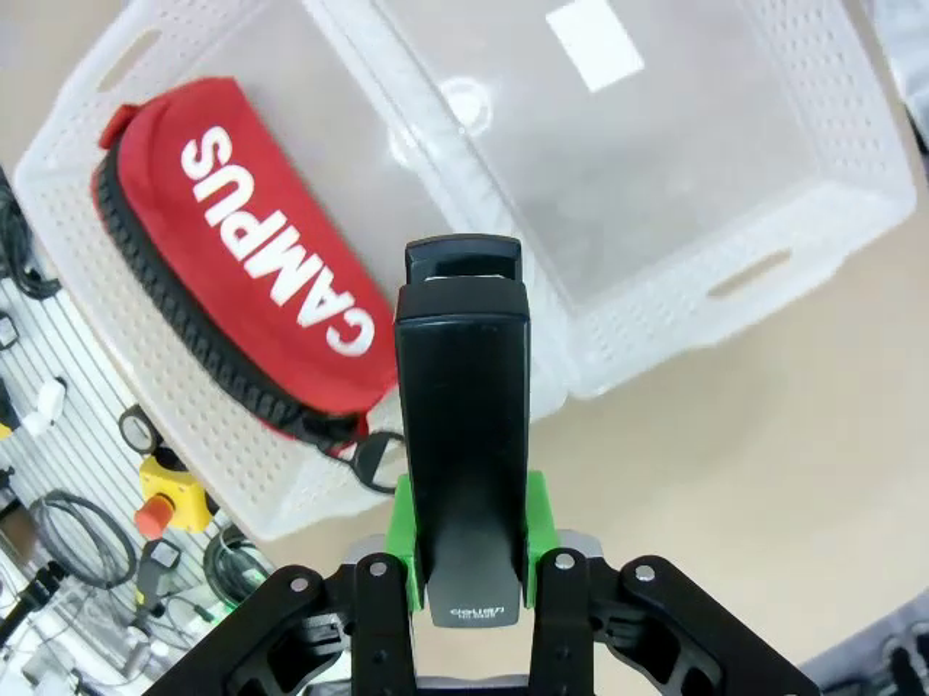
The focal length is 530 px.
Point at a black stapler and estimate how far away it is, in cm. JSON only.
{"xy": [462, 435], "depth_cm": 10.6}
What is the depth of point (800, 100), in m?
0.236
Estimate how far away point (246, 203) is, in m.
0.248
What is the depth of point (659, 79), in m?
0.248
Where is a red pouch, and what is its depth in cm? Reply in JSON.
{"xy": [247, 247], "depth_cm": 24.7}
